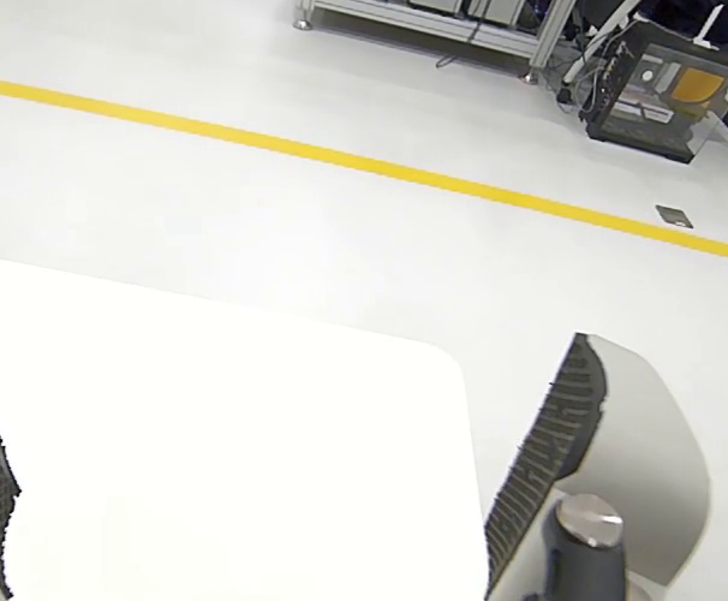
Is the spot at 296,459 more than 17 cm from where the picture was taken?
Yes.
Judge whether the spot at 212,539 lies more than 13 cm away from the camera.
Yes.
From this vantage point, how far off is the spot at 278,230, in cm?
159.9 cm.
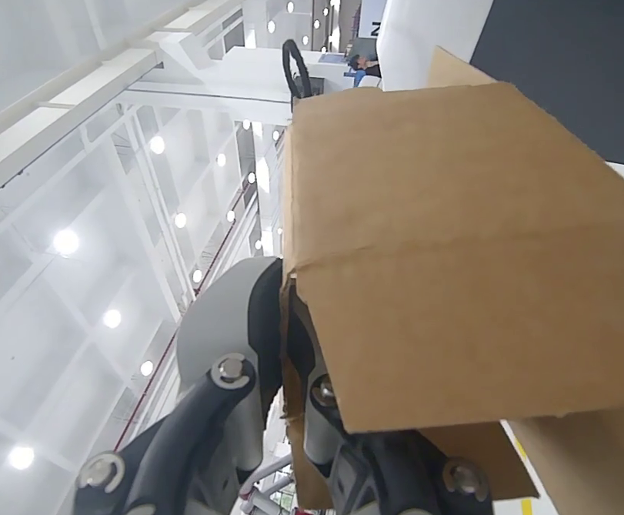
Is the spot at 236,183 more than 370 cm from where the picture was taken?
Yes.
Judge whether the spot at 521,326 lies more than 10 cm away from the camera.
No.
From this vantage point, how far off is the spot at 363,456, in cm?
7.2 cm.
